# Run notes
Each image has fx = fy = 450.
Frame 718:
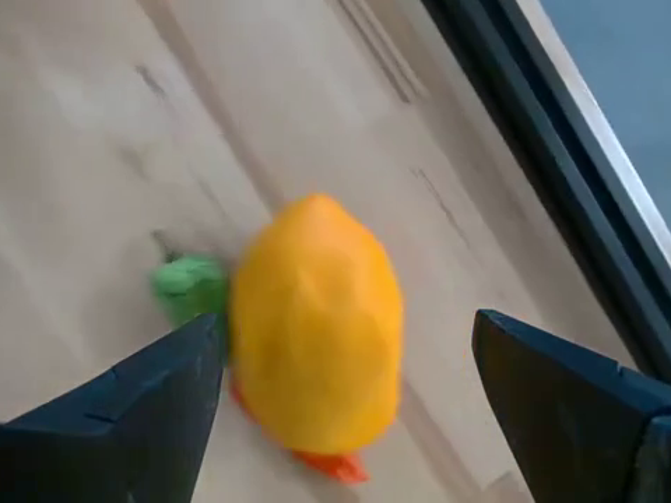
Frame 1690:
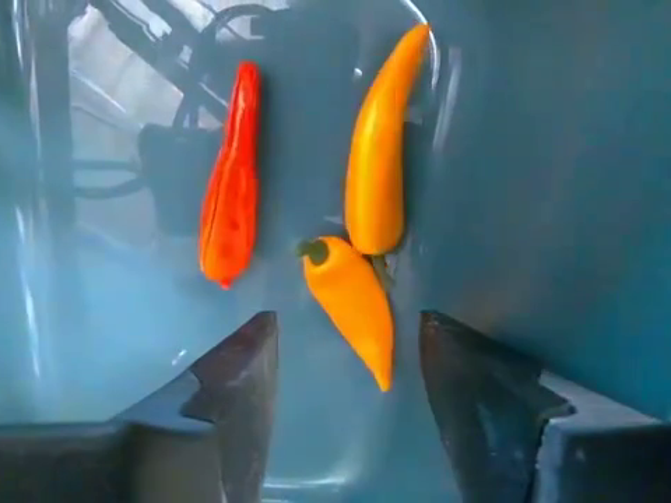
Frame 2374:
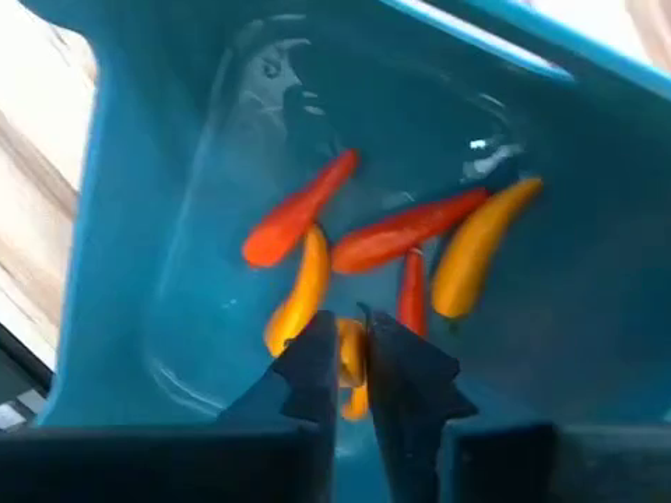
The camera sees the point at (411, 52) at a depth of 13.3 cm.
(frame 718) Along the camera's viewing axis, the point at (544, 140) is 17.0 cm out.
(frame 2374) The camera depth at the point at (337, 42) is 13.7 cm.
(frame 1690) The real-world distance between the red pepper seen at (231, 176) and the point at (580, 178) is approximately 7.6 cm.
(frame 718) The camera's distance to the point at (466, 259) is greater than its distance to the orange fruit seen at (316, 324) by 6.3 cm.
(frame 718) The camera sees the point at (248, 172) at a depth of 16.7 cm.
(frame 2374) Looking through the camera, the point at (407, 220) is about 15.4 cm away.
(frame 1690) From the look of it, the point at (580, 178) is 7.5 cm from the camera.
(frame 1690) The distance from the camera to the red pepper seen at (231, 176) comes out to 11.2 cm.
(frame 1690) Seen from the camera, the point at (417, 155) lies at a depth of 11.5 cm.
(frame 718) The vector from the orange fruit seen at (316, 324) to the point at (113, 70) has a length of 12.0 cm.
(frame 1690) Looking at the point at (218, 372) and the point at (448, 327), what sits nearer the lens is the point at (218, 372).
